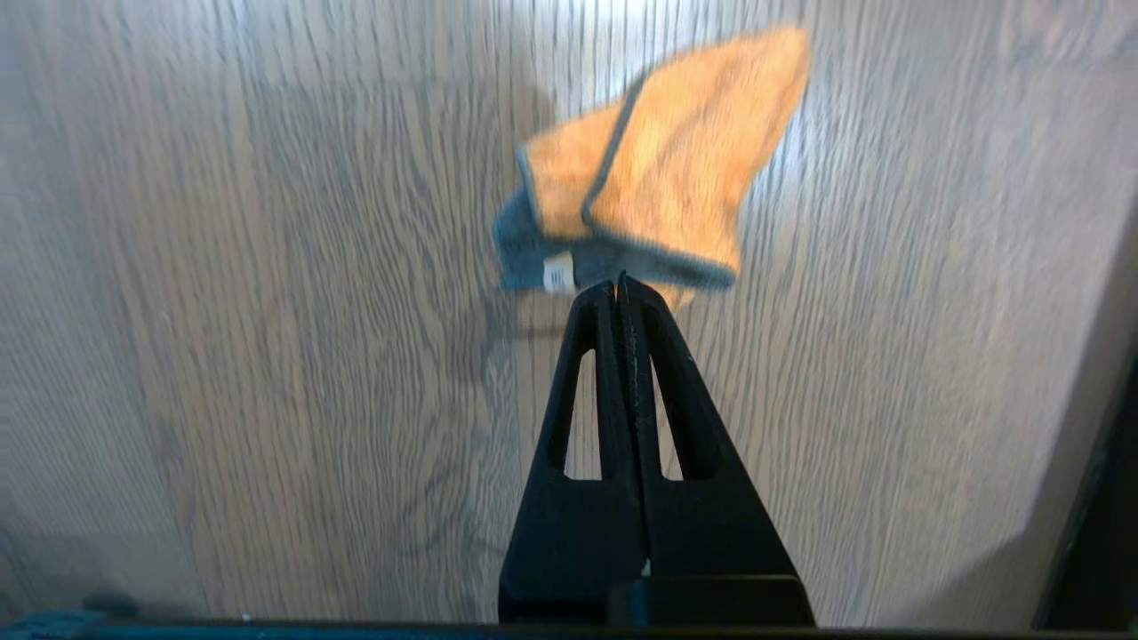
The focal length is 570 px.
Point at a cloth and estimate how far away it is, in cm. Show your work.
Location: (658, 177)
Opposite edges: (559, 125), (747, 191)
Span in pixels = √((747 − 559)² + (191 − 125)²) = 199 px
Physical span ≈ 10.3 cm
Distance = focal length × physical span / span in pixels = 570 × 10.3 / 199 = 29.5 cm
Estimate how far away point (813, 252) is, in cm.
33.5
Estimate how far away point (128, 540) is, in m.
0.417
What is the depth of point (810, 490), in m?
0.393
